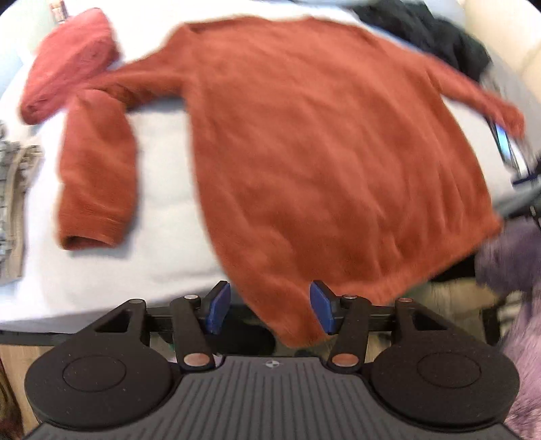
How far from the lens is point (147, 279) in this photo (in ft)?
0.76

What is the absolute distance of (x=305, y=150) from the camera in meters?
0.28

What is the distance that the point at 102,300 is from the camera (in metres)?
0.22

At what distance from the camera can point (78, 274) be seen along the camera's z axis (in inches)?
8.71

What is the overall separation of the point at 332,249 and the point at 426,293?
71.2cm

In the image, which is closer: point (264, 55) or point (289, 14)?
point (264, 55)

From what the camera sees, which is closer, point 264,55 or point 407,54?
point 264,55

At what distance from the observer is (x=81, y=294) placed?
8.45 inches

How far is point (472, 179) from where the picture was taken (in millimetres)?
300

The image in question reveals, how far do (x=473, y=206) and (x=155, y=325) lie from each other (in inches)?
15.62

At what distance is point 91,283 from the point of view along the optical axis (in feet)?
0.72

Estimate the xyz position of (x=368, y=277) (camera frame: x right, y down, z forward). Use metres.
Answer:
(0.100, 0.052, 0.245)

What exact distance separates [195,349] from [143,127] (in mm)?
328

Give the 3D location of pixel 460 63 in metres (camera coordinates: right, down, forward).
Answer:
(0.562, -0.485, 0.473)

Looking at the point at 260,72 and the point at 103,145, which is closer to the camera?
the point at 103,145

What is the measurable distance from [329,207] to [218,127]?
0.15 m

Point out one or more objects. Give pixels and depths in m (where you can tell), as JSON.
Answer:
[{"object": "rust-orange fleece sweater", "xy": [304, 142], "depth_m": 0.286}, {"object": "white bed", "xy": [162, 189], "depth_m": 0.265}, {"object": "folded red garment", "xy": [68, 64]}, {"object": "grey-beige folded cloth", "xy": [14, 210]}]

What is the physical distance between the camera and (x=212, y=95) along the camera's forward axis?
0.949 feet
